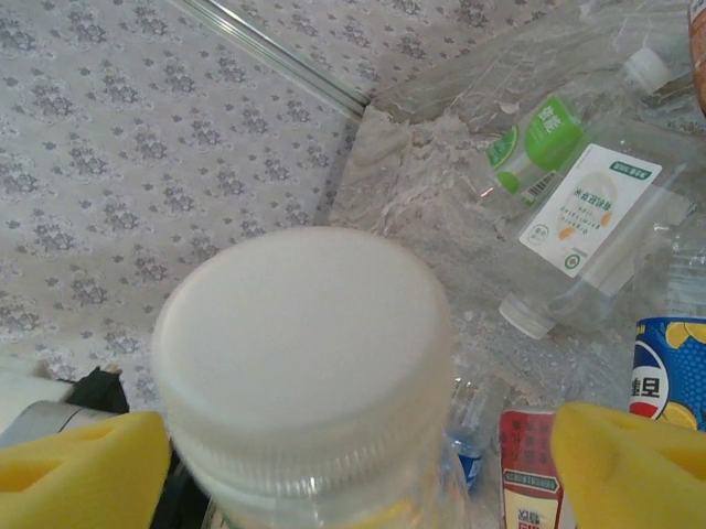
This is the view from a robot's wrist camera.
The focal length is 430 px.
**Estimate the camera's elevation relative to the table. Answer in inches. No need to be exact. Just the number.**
13

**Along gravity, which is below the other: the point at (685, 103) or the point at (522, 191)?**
point at (685, 103)

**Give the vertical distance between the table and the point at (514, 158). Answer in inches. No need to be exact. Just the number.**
2

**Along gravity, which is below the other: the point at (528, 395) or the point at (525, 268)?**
point at (528, 395)

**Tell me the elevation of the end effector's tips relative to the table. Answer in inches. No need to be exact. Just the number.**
10

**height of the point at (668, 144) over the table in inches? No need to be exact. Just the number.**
2

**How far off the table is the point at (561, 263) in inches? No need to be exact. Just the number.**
2

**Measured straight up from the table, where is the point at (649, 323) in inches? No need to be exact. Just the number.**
2

